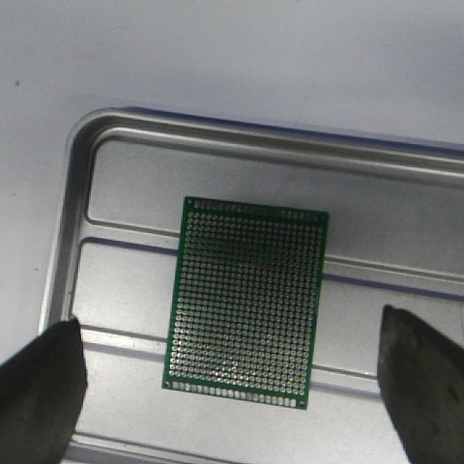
Checking: how far is the shallow silver-grey metal tray at (432, 224) from my camera right now? [cm] Round it.

19 centimeters

Depth of the green perforated circuit board at (241, 337) from the viewer? [cm] Round it.

20 centimeters

How should I move — left/right, up/down — so the gripper aims at the shallow silver-grey metal tray at (432, 224)? [cm] Round it.

right: 8 centimeters, up: 0 centimeters

aim check on the green perforated circuit board at (241, 337), tolerance 3 centimeters

no

